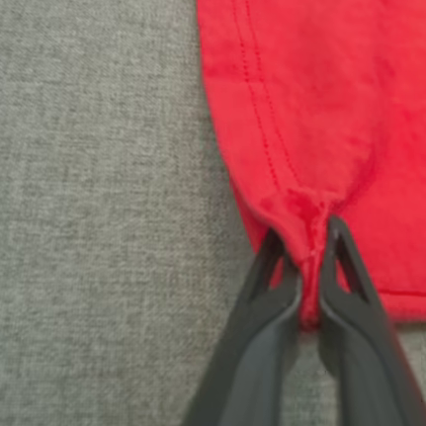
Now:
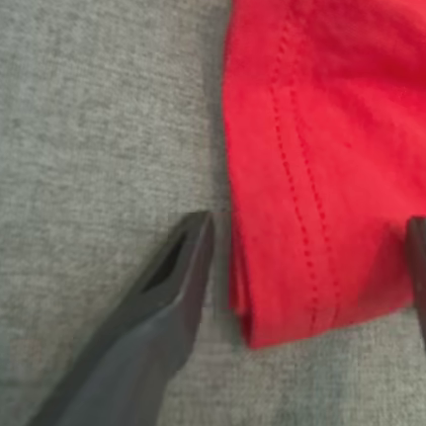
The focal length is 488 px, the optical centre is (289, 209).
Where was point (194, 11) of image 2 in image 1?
out of view
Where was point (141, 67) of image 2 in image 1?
out of view
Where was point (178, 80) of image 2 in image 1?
out of view
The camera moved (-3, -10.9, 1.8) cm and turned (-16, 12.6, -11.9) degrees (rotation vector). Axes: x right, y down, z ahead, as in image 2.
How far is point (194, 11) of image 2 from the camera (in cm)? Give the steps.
In image 1: out of view, so can't triangulate
Estimated depth: about 11.1 cm
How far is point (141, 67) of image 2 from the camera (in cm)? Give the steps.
In image 1: out of view, so can't triangulate
Estimated depth: about 10.2 cm
